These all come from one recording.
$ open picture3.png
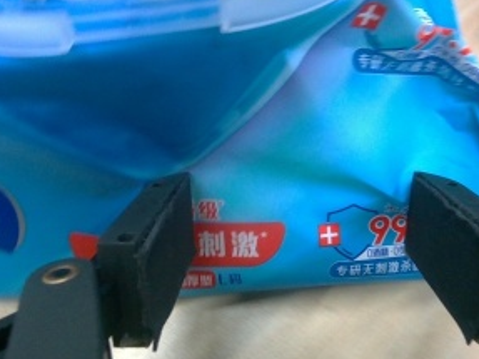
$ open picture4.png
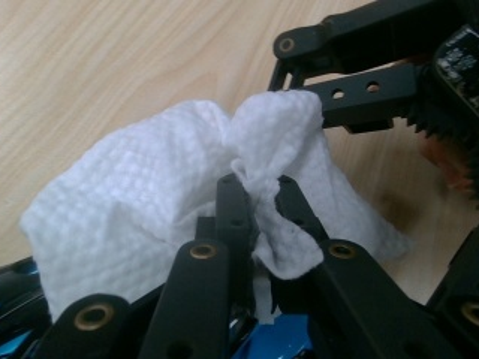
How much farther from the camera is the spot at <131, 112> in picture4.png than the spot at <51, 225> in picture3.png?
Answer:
5.5cm.
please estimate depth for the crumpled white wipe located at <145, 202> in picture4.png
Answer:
8.5cm.
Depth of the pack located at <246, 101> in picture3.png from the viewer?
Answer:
9.3cm.
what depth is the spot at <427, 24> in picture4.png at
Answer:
9.3cm.
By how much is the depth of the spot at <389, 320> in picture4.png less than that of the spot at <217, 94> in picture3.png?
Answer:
4.2cm.
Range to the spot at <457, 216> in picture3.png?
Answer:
7.3cm.
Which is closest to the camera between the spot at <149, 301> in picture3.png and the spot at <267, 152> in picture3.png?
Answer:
The spot at <149, 301> in picture3.png.
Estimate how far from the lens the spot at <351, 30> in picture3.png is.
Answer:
10.2cm.
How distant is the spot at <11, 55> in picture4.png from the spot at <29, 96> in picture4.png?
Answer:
2.8cm.
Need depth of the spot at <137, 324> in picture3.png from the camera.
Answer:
6.9cm.
